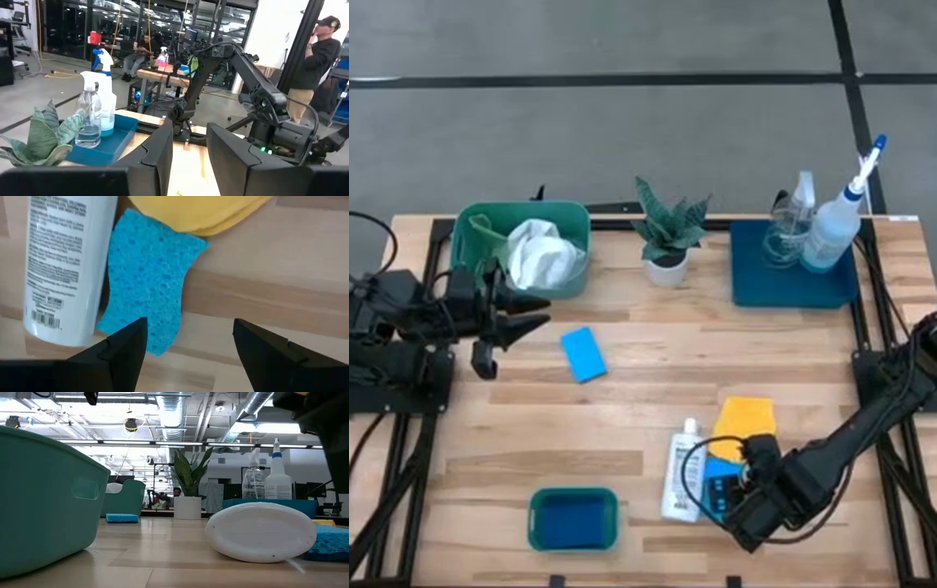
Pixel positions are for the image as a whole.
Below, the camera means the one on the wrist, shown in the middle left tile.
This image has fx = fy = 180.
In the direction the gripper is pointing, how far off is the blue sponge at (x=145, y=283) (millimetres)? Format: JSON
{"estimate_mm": 35}
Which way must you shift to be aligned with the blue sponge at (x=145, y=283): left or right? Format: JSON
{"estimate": "left"}
